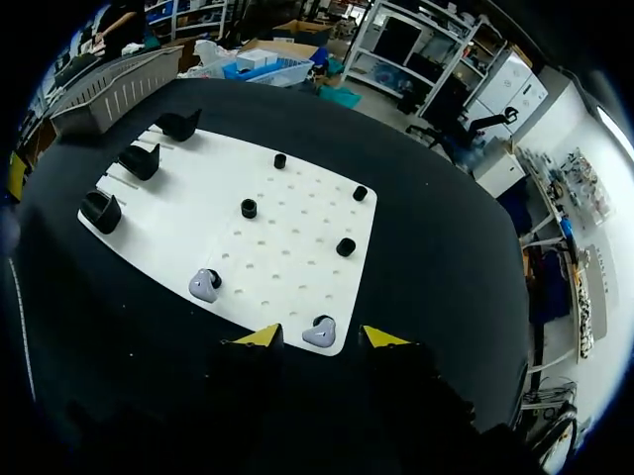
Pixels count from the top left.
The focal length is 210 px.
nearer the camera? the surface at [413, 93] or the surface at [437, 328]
the surface at [437, 328]

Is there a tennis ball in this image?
no

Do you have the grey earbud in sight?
yes

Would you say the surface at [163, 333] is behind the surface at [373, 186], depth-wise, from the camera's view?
no

